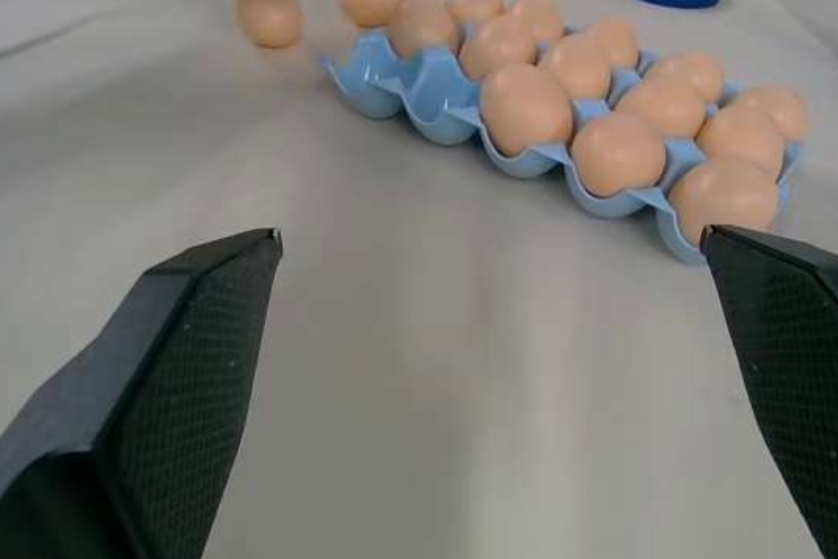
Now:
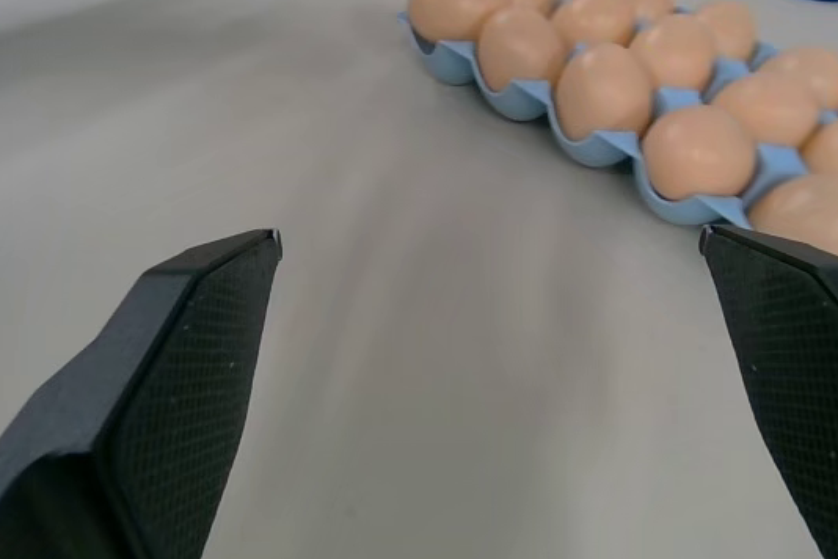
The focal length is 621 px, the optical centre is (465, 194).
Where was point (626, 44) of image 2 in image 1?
[536, 65]
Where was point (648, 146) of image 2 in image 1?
[577, 153]
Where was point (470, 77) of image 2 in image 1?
[398, 110]
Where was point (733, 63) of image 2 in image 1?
[626, 72]
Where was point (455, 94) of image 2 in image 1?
[383, 127]
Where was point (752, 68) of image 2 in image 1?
[640, 74]
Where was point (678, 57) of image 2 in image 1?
[583, 72]
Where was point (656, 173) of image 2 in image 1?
[587, 176]
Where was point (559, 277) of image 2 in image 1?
[514, 278]
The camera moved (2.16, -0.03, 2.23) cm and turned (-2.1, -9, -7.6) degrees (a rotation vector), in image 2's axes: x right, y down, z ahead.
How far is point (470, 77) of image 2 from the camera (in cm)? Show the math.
In image 1: (398, 110)
Lens distortion: small
With the camera's turn undone = (398, 110) rotated by (2.1, 9, 7.6) degrees = (509, 85)
Parallax in x = 509 - 470 = 39 px
Pixels from centre = 509 - 465 = 44 px
Depth = (focal length * move right - pixels from centre * move ahead) / parallax = (621 * 2.16 - 44 * 2.23) / 39 = (1341.36 - 98.12) / 39 = 1243.24 / 39 = 31.9 cm
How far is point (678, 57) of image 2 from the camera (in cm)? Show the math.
In image 1: (583, 72)
Lens distortion: small
With the camera's turn undone = (583, 72) rotated by (2.1, 9, 7.6) degrees = (707, 66)
Parallax in x = 707 - 678 = 29 px
Pixels from centre = 707 - 465 = 242 px
Depth = (focal length * move right - pixels from centre * move ahead) / parallax = (621 * 2.16 - 242 * 2.23) / 29 = (1341.36 - 539.66) / 29 = 801.7 / 29 = 27.6 cm
